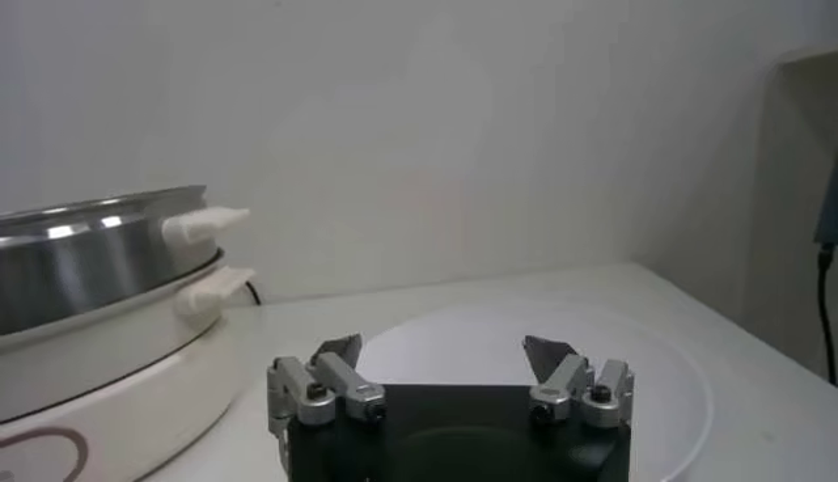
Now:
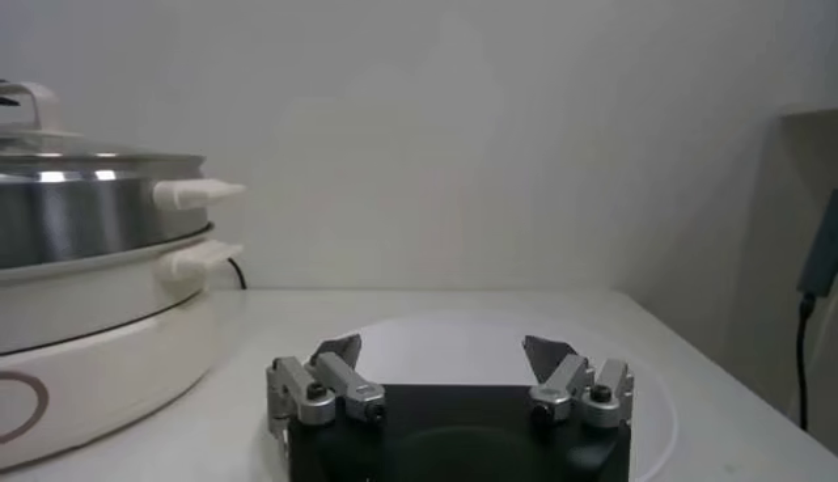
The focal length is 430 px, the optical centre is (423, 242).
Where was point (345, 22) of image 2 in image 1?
[325, 27]
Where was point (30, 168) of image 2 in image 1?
[38, 226]
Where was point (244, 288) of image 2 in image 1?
[258, 304]
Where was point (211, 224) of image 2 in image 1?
[221, 251]
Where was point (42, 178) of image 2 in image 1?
[50, 235]
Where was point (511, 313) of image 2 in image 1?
[527, 299]
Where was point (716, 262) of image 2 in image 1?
[727, 221]
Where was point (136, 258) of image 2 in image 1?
[153, 298]
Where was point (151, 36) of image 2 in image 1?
[133, 65]
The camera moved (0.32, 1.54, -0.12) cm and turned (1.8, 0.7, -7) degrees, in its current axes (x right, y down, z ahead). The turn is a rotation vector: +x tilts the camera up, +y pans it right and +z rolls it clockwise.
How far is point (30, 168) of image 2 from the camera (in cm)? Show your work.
Match in image 1: (38, 226)
Lens distortion: small
Without the rotation = (38, 226) rotated by (-1.8, -0.7, 7) degrees = (33, 192)
Parallax in y = 192 - 168 = 24 px
Pixels from centre = 192 - 242 = -50 px
Depth = (focal length * move down - pixels from centre * move ahead) / parallax = (430 * 1.54 - (-50) * (-0.12)) / 24 = (662.2 - 6) / 24 = 656.2 / 24 = 27.3 cm
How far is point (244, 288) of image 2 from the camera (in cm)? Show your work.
Match in image 1: (258, 304)
Lens distortion: small
Without the rotation = (258, 304) rotated by (-1.8, -0.7, 7) degrees = (244, 297)
Parallax in y = 297 - 288 = 9 px, too small to triangulate
Depth: about 73.4 cm
